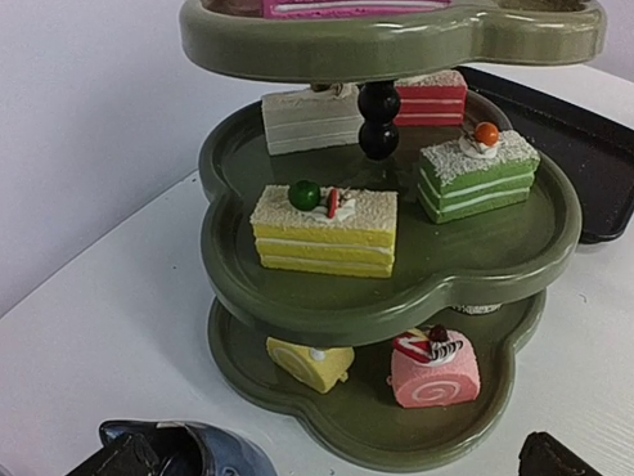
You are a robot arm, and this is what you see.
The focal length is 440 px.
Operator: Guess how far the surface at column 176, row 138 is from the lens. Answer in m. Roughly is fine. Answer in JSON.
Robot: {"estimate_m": 0.53}
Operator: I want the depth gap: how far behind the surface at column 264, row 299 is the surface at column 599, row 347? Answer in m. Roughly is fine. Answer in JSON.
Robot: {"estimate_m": 0.10}
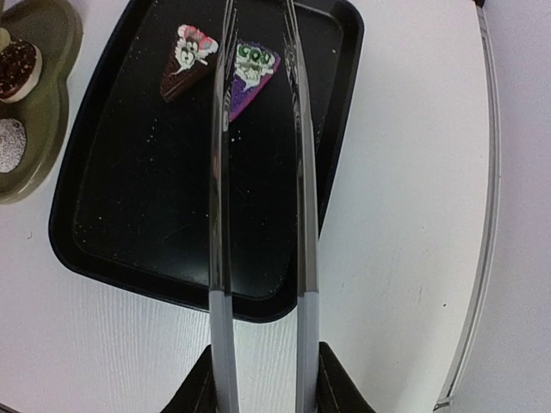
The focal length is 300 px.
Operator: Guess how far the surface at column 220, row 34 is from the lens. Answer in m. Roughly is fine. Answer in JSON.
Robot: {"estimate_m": 0.27}
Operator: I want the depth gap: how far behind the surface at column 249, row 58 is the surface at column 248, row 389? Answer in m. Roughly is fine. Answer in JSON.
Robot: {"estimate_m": 0.04}
